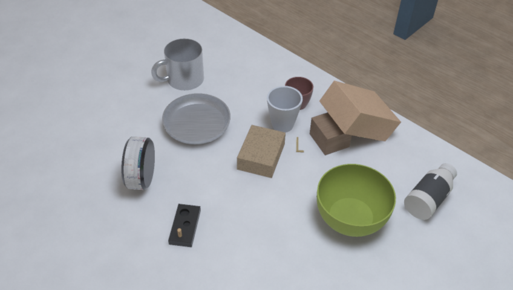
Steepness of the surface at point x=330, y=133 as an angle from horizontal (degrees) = 0
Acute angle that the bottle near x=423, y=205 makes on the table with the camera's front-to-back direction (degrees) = 40
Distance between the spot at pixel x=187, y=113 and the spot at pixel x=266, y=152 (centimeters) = 18.6
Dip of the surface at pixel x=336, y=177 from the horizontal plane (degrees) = 76
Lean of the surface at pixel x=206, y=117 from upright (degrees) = 90
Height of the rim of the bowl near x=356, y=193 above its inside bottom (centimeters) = 5.7
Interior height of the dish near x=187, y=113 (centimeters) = 1.7
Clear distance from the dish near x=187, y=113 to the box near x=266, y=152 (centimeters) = 4.1
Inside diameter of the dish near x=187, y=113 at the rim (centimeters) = 11.7
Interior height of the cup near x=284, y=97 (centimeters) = 6.1
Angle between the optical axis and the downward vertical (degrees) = 42
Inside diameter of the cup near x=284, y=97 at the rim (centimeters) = 5.6
